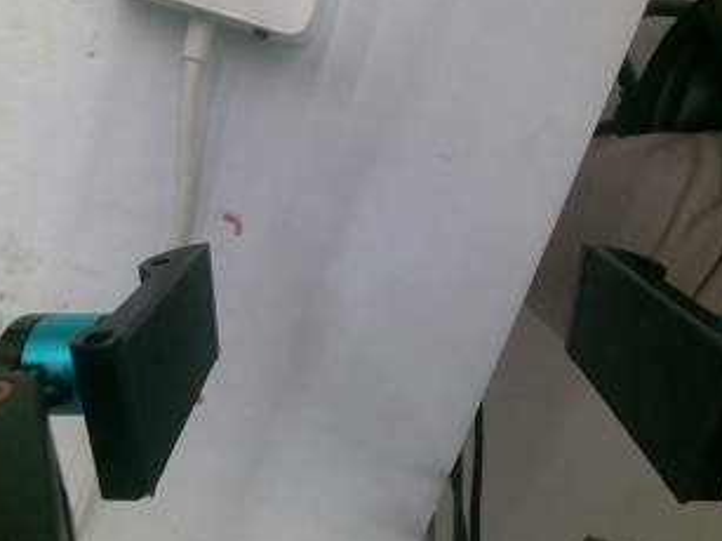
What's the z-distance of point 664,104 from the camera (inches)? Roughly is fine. approximately 19 in
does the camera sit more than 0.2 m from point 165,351 no
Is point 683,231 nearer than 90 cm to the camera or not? yes
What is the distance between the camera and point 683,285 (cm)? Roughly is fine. approximately 37 cm
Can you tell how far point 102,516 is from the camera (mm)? approximately 282 mm
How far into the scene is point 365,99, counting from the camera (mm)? approximately 225 mm
